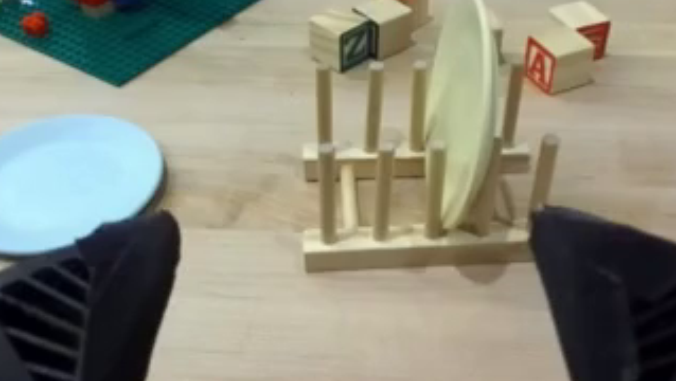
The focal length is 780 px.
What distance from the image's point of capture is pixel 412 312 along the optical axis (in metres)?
0.363

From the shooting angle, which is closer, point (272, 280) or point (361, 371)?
point (361, 371)

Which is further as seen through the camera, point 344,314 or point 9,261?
point 9,261

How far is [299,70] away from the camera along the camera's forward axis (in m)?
0.517

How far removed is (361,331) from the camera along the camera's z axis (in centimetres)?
35.5

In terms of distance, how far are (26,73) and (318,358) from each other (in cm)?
31.0

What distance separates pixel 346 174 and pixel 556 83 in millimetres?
157

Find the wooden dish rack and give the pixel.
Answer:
(424, 204)

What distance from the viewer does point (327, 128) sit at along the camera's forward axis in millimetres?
415

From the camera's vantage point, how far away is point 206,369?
0.342m

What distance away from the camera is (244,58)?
0.532m

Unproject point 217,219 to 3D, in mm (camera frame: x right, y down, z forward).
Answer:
(-64, 15, 413)

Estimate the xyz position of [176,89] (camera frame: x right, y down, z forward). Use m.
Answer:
(-0.105, -0.066, 0.504)

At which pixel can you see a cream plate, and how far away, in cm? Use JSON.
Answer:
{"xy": [463, 102], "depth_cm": 35.9}

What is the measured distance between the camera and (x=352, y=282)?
377mm

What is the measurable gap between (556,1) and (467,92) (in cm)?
27.2

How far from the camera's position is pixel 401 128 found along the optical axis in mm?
469

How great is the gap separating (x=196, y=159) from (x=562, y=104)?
8.99 inches

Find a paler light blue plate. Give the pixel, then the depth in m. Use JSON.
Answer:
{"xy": [56, 183], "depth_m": 0.431}

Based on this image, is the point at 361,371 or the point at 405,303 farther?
the point at 405,303
